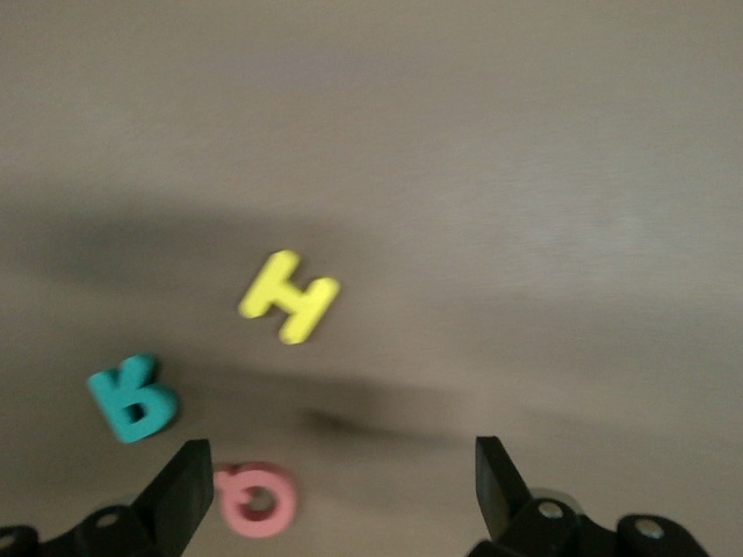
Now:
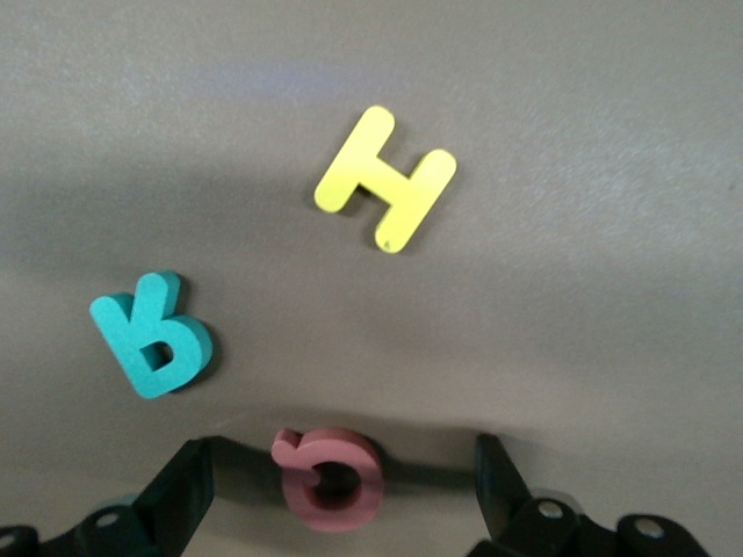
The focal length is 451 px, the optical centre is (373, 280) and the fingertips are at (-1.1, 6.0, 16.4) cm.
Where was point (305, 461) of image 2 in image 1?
[239, 486]
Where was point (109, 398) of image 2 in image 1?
[99, 442]
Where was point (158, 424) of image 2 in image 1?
[134, 460]
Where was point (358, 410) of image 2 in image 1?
[278, 449]
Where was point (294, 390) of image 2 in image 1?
[232, 435]
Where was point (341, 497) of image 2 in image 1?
[265, 512]
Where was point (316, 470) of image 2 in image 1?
[247, 492]
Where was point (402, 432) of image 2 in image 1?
[310, 465]
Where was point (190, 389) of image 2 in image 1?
[158, 436]
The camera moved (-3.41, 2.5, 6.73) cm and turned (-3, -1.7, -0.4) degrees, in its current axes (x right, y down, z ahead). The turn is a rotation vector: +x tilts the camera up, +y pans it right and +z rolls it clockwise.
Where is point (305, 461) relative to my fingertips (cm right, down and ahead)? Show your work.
Same point in image 1: (239, 486)
Lens distortion: small
Without the rotation = (239, 486) rotated by (3, 1.7, 0.4) degrees = (255, 456)
Parallax in x = 255 - 305 = -50 px
Pixels from centre = 255 - 373 = -118 px
Depth = (focal length * move right - pixels from centre * move ahead) / parallax = (451 * (-3.41) - (-118) * 6.73) / (-50) = (-1537.91 - (-794.14)) / (-50) = -743.77 / (-50) = 14.9 cm
Right of the camera = (x - centre x) * depth / focal length = (305 - 373) * 14.9 / 451 = -2.2 cm
Down from the camera = (y - centre y) * depth / focal length = (461 - 280) * 14.9 / 451 = 6.0 cm
From the fingertips = (right, down, depth) - fingertips = (-2.2, 6.0, 14.9) - (-1.1, 6.0, 16.4) = (-1.1, 0.0, -1.5) cm
Between the fingers? yes
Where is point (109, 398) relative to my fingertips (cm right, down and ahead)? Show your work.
Same point in image 1: (99, 442)
Lens distortion: small, but the parallax is too slight for a reliable depth
Estimated depth ~ 14.6 cm
Right of the camera ~ -8.7 cm
Down from the camera ~ 3.9 cm
From the fingertips = (right, down, depth) - fingertips = (-8.7, 3.9, 14.6) - (-1.1, 6.0, 16.4) = (-7.6, -2.1, -1.8) cm
Between the fingers? no
